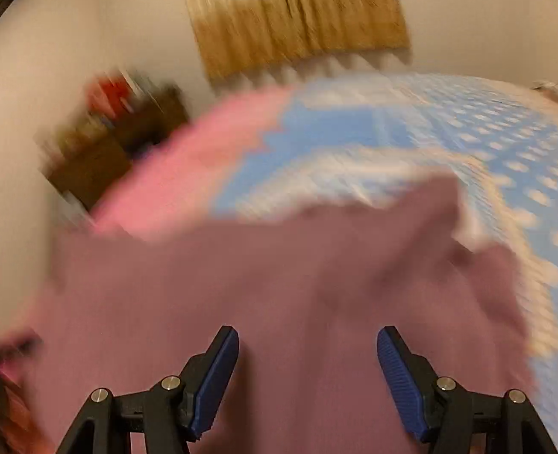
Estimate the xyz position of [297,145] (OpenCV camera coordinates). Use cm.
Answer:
(2.6, -12.8, 39.7)

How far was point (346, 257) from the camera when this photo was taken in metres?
0.160

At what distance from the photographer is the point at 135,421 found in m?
0.056

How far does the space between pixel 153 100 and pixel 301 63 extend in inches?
43.35

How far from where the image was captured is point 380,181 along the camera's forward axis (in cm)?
27.3

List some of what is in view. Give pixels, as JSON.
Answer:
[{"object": "blue dotted sheet", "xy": [539, 181]}]

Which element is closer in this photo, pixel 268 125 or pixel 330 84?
pixel 268 125

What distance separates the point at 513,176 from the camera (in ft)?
0.744

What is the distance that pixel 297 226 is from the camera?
198 mm

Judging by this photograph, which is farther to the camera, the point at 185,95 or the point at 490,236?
the point at 185,95

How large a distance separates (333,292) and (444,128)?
14.99 inches

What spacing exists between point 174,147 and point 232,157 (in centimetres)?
25.1

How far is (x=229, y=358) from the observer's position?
101 mm

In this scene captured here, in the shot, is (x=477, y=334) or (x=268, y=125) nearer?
(x=477, y=334)

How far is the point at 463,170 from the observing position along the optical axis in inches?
10.09

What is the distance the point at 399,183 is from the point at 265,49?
66.83 inches

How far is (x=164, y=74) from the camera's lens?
1723 mm

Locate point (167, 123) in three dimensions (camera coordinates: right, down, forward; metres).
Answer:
(-0.893, -0.838, 1.850)
